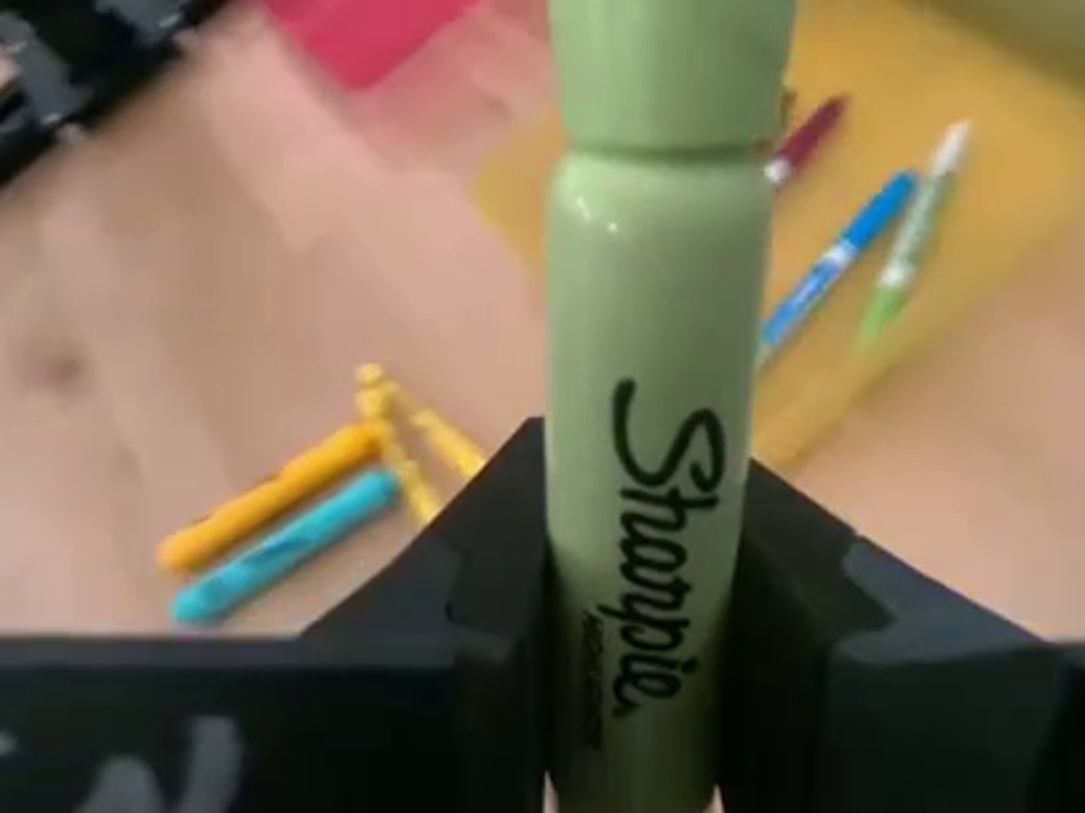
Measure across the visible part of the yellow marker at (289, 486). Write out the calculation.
True span ≈ 12.2 cm
Opposite edges: (162, 566), (375, 433)
Apparent span = √((375 - 162)² + (566 - 433)²) = 251 px
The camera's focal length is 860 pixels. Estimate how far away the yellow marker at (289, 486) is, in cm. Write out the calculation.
Depth = focal length · true span / apparent span = 860 · 12.2 / 251 = 41.8 cm
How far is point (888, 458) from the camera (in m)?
0.342
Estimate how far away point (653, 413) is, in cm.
6.7
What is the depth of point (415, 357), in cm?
44.2
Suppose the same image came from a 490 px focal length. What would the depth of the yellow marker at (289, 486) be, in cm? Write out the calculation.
Depth = focal length · true span / apparent span = 490 · 12.2 / 251 = 23.8 cm
